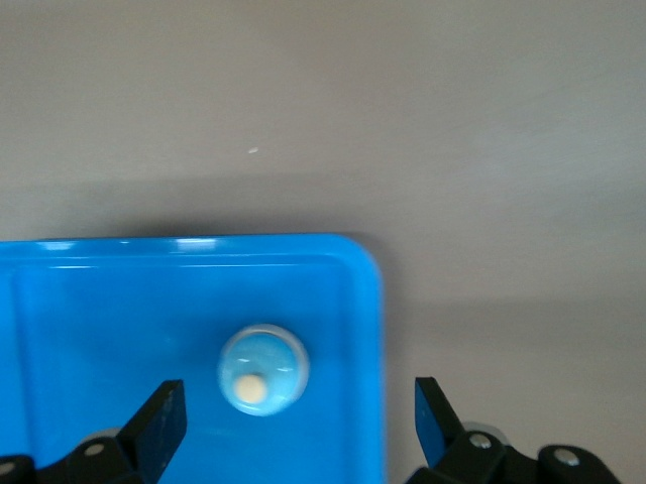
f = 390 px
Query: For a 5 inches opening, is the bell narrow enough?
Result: yep
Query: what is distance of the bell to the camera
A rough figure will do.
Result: From where the picture was taken, the bell is about 11 inches away.
